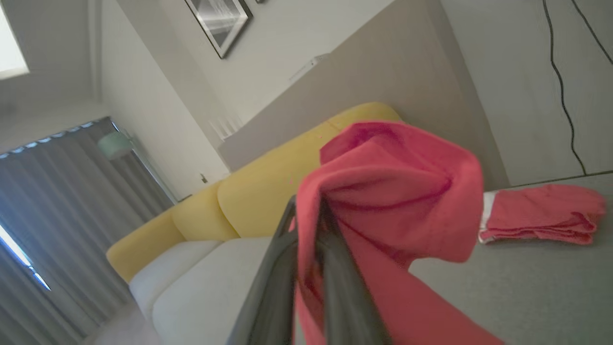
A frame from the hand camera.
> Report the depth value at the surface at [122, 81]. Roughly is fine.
209 cm
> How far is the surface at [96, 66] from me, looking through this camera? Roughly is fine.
226 cm
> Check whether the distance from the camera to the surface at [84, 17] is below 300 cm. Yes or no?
yes
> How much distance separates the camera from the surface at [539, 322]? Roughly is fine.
27 cm
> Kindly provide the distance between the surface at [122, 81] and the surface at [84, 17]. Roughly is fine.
53 cm
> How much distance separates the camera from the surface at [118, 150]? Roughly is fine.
245 cm
